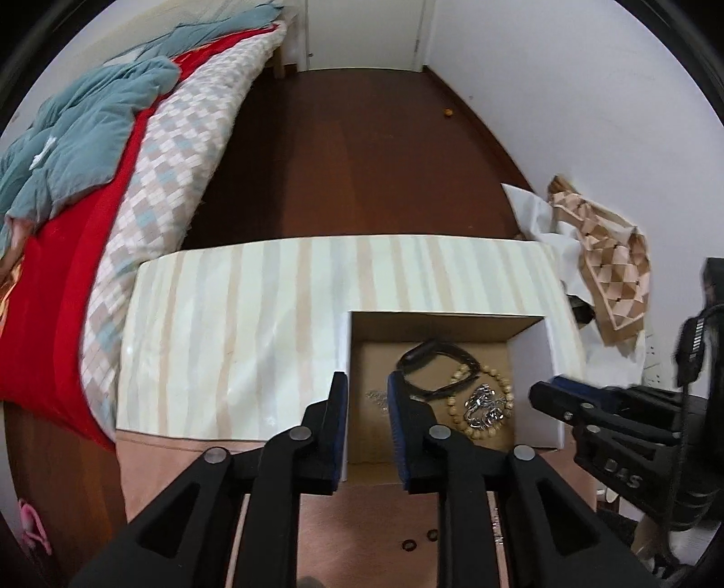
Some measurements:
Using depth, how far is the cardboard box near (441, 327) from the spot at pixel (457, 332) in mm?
about 22 mm

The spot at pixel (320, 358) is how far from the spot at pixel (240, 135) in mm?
about 1326 mm

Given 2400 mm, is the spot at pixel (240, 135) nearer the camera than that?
yes

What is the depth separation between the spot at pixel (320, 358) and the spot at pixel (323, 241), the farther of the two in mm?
about 49 mm

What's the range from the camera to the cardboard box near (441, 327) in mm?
about 226 mm

